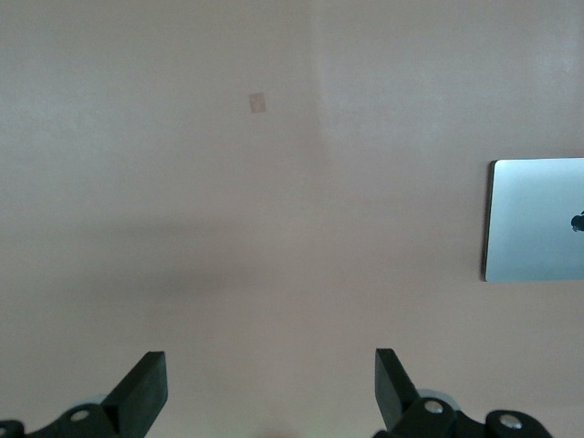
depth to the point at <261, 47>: 21.2 in.
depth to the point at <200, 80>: 21.5 in.
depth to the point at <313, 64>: 21.4 in.
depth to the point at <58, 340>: 24.6 in.
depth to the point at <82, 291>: 24.0 in.
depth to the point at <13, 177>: 22.4 in.
